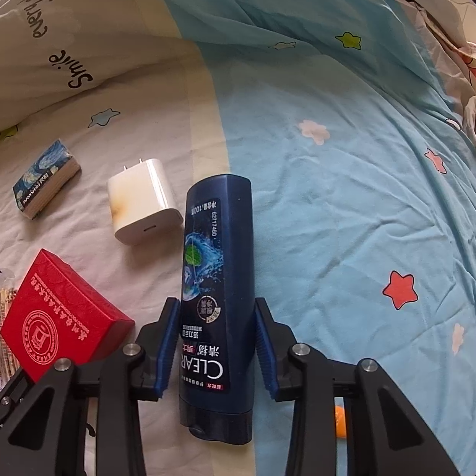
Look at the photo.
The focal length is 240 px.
the charger depth value - 130 mm
the bottle depth value - 99 mm
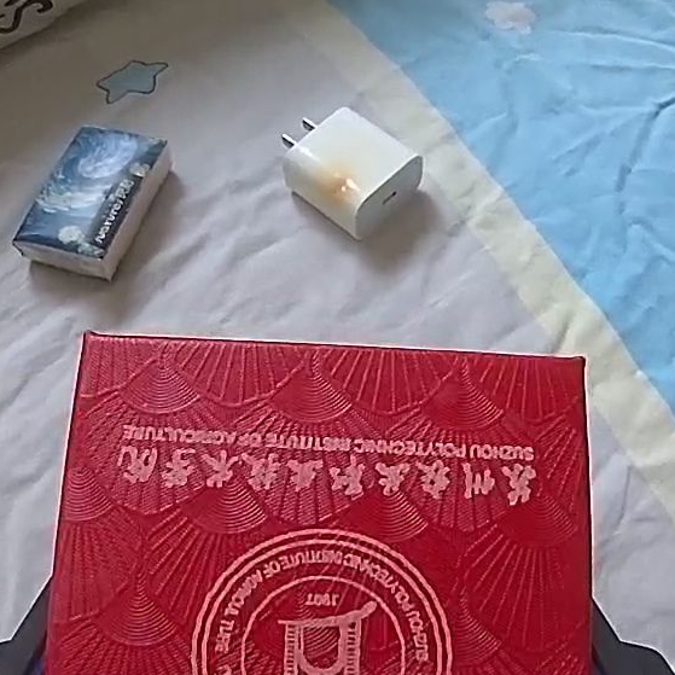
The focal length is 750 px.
the white square charger plug depth value - 287 mm
the gold seal depth value - 86 mm
